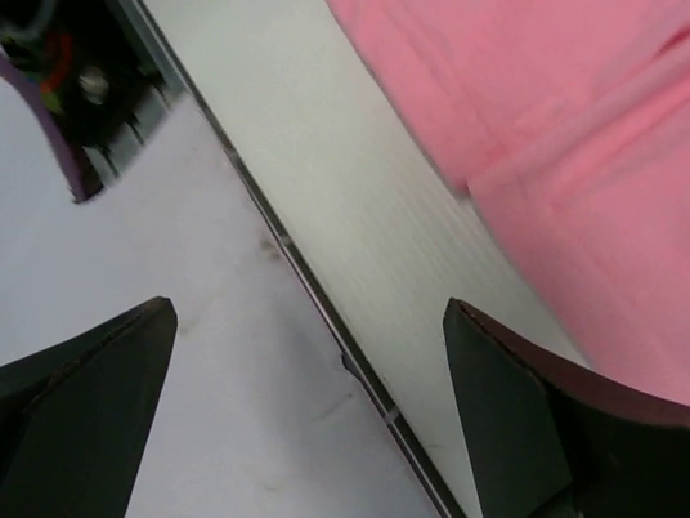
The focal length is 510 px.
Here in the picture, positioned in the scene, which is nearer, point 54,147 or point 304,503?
point 304,503

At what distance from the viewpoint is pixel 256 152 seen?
244 millimetres

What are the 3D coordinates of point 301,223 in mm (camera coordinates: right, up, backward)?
(-20, 17, -236)

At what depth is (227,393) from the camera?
0.271m

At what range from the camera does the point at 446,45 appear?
0.195m

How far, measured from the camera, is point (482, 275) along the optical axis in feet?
0.655

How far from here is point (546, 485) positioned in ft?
0.276

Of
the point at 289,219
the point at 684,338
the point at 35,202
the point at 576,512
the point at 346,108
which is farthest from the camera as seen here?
the point at 35,202

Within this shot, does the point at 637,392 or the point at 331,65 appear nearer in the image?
the point at 637,392

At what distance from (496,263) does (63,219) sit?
277 mm

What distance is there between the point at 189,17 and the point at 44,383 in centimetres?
22.6

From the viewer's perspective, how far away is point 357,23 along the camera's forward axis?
211 mm

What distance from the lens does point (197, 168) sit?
26.0cm

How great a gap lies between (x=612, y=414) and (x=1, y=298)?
0.431 meters

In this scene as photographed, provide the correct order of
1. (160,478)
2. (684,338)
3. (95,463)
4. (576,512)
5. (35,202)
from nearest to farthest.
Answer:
(576,512)
(95,463)
(684,338)
(160,478)
(35,202)

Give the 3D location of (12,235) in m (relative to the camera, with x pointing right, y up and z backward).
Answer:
(-0.244, 0.018, -0.359)

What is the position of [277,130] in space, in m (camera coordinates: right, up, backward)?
(-0.032, 0.061, -0.237)

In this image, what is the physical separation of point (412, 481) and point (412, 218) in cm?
11.5

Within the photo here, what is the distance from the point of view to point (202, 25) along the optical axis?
25.0cm

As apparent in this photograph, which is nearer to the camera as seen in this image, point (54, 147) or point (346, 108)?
point (346, 108)

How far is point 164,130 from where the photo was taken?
0.883ft

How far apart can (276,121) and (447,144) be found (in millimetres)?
85

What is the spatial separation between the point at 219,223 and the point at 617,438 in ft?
0.728
